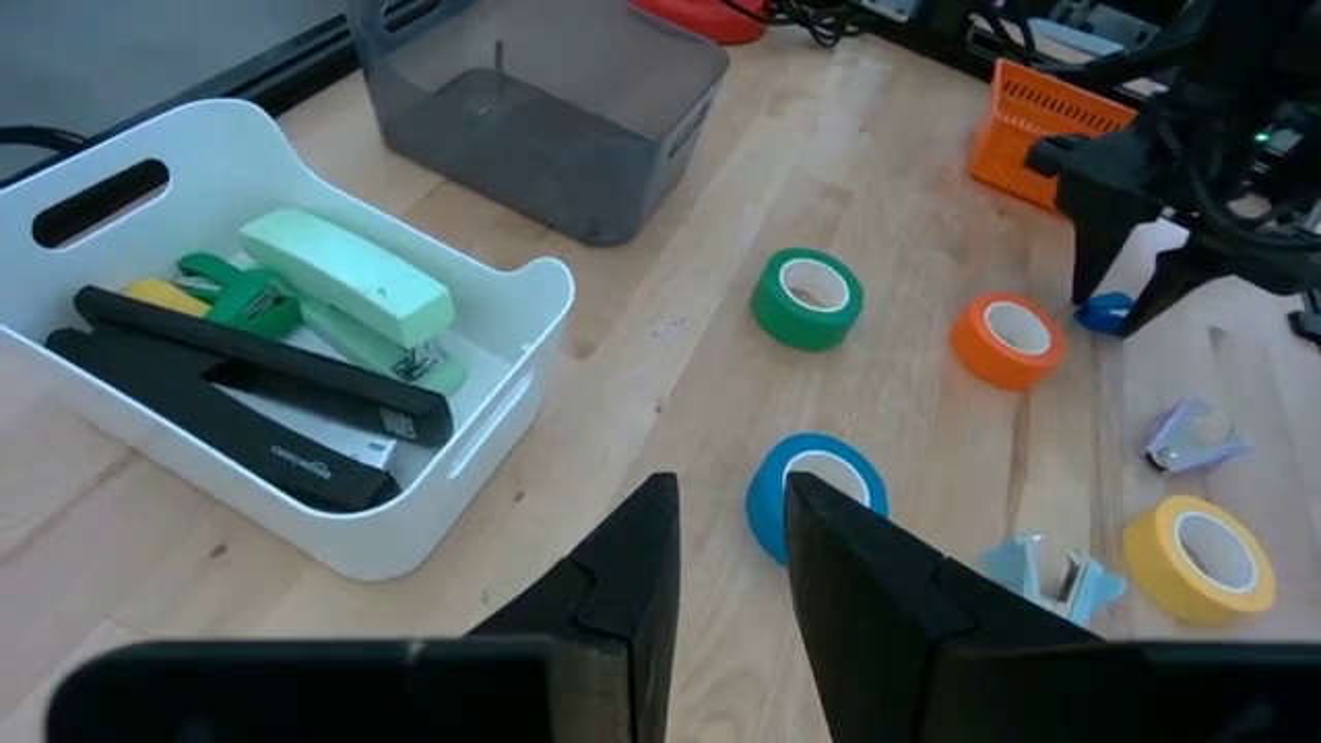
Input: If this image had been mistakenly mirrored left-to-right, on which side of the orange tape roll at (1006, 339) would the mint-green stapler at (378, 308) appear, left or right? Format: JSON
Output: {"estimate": "right"}
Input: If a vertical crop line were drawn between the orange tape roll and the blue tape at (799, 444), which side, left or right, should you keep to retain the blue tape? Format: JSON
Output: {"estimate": "left"}
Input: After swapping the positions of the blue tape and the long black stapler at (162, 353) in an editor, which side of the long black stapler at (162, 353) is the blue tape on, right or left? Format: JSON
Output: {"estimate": "left"}
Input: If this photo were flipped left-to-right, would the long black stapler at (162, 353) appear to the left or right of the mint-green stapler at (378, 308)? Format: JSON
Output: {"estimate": "right"}
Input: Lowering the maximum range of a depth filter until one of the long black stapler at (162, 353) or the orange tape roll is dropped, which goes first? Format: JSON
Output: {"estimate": "the orange tape roll"}
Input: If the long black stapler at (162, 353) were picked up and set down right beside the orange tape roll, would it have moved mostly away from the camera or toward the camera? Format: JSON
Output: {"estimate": "away from the camera"}
